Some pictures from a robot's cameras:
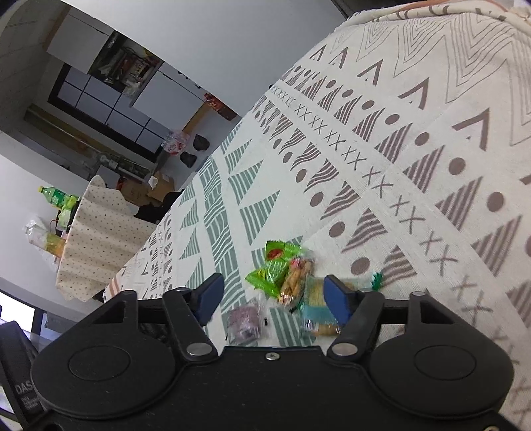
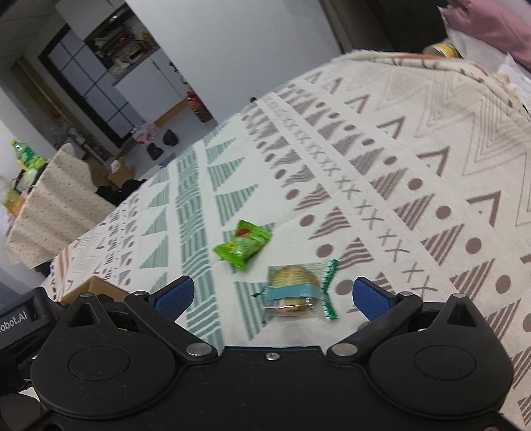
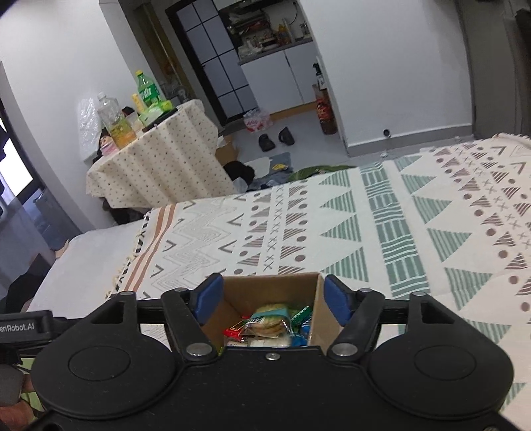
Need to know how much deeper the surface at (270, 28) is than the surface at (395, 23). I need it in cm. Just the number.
135.9
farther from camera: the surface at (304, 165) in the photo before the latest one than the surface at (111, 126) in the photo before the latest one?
Nope
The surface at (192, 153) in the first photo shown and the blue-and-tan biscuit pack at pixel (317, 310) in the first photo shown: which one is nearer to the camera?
blue-and-tan biscuit pack at pixel (317, 310) in the first photo shown
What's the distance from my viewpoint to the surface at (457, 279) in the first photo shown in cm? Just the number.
13.2
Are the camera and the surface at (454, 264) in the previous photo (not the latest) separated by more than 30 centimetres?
Nope
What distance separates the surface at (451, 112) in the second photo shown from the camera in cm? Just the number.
22.8
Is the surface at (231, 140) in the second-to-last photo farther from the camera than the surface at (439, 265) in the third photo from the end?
Yep
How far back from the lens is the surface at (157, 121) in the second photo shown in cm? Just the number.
231.7
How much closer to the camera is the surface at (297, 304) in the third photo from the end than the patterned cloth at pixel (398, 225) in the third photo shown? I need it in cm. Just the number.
15.2
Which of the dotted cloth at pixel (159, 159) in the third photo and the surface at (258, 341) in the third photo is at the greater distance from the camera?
dotted cloth at pixel (159, 159) in the third photo
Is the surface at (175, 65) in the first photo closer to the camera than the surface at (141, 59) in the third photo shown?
Yep
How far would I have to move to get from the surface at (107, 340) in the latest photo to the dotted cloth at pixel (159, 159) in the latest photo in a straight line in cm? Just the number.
82.3
